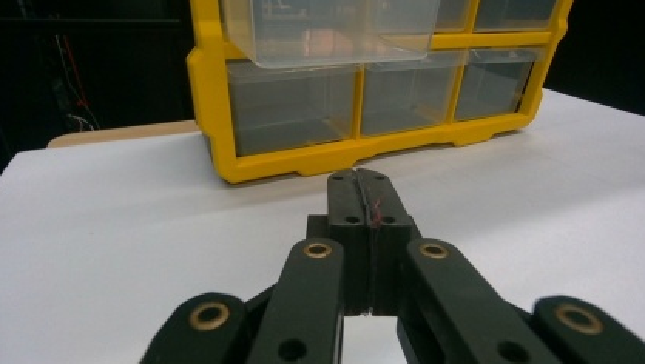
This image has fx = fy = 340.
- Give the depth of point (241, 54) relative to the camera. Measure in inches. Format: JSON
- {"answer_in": 9.7}
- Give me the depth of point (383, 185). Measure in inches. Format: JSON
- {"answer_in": 4.4}
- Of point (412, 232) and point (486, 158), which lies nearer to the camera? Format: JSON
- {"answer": "point (412, 232)"}
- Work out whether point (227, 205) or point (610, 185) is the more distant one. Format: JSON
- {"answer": "point (610, 185)"}
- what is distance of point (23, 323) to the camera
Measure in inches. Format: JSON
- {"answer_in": 6.8}
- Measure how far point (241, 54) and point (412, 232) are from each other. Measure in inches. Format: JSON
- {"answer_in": 8.2}
